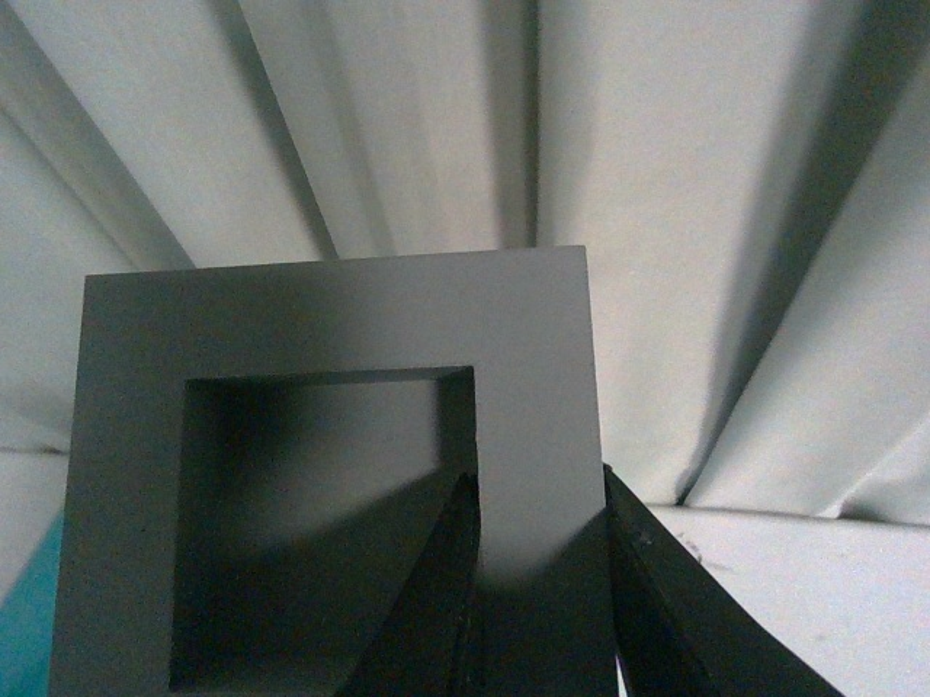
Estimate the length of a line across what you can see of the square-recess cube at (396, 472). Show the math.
Real size: about 8.5 cm
Endpoints: (70, 474), (601, 471)
Size in the image = sqrt((601 - 70)^2 + (474 - 471)^2) = 531 px
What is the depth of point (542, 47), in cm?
18.0
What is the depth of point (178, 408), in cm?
9.5
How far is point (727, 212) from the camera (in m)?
0.222
